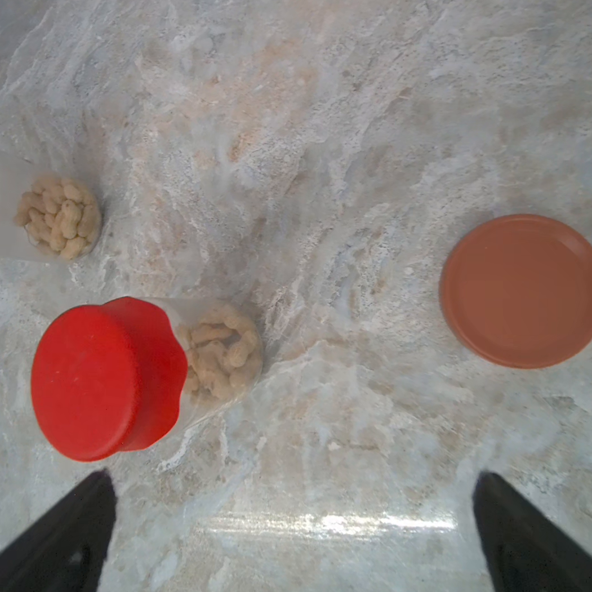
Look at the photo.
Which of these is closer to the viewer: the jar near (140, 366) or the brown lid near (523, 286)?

The jar.

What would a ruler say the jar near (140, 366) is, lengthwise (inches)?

Around 5.1 inches.

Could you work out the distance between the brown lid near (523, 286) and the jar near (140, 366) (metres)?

Around 0.202 metres.

